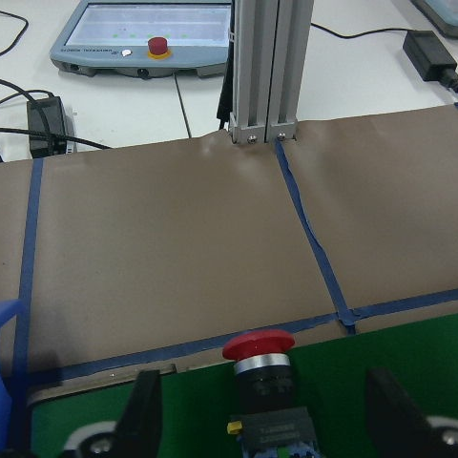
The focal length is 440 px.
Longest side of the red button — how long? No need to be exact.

It comes to about 4cm.

